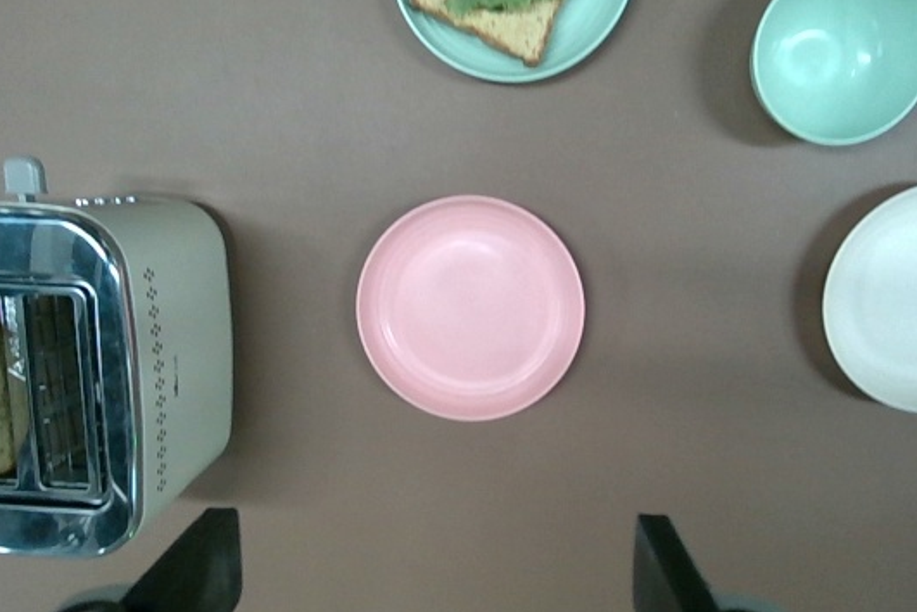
Check whether the pink plate at (468, 298) measures more than 0.1 m from side to side.
=> Yes
How far is the toaster from me, looking through this camera? Round it.
=> 0.44 m
